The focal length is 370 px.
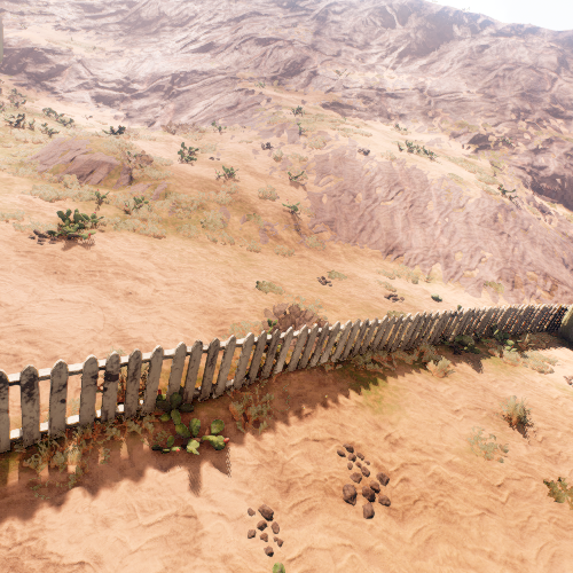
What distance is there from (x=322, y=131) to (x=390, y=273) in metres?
10.6

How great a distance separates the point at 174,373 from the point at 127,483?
1.25 metres

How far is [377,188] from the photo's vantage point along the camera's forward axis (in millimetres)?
16239

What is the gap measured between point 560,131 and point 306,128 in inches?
789

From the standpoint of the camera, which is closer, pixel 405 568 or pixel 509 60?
pixel 405 568

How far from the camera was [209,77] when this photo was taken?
98.4 feet

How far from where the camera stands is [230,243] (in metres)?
10.8

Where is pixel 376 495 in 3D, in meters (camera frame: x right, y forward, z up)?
(1.10, 4.59, -2.57)

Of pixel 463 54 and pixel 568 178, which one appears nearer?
pixel 568 178

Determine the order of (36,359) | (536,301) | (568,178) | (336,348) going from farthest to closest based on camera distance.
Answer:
1. (568,178)
2. (536,301)
3. (336,348)
4. (36,359)

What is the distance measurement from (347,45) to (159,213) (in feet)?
113

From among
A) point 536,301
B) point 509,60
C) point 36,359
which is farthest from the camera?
point 509,60

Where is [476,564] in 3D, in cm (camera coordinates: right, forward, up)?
(206, 414, -304)

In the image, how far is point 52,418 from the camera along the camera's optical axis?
378cm

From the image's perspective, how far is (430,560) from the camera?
13.1ft

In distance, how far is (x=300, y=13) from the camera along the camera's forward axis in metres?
40.4

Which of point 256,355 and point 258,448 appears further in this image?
point 256,355

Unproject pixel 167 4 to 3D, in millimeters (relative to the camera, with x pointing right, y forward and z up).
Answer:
(-13451, 40493, 31916)

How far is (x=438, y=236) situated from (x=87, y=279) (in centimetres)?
1269

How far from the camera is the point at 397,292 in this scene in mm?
11442

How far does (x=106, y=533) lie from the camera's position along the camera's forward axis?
326 centimetres

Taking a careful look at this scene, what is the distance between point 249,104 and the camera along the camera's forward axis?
24.9 m

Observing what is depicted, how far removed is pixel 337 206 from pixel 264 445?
1183cm
